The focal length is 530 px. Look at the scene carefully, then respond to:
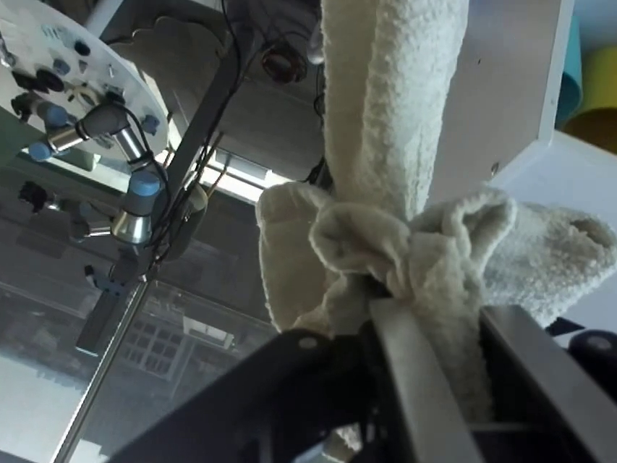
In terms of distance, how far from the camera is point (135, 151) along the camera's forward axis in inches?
72.27

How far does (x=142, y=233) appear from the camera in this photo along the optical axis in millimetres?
1793

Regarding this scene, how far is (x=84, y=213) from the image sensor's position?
2317 millimetres

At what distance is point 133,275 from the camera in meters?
1.912

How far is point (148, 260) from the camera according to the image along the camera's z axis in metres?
2.017
